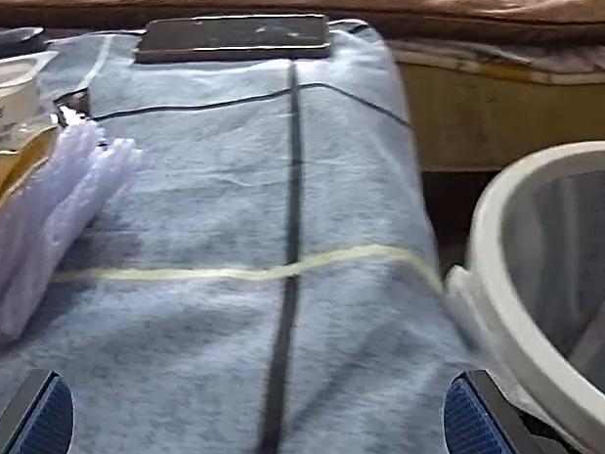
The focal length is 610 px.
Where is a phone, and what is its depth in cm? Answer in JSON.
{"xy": [215, 35], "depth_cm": 48.0}
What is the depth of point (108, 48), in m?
0.486
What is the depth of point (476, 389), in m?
0.102
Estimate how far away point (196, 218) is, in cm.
27.8
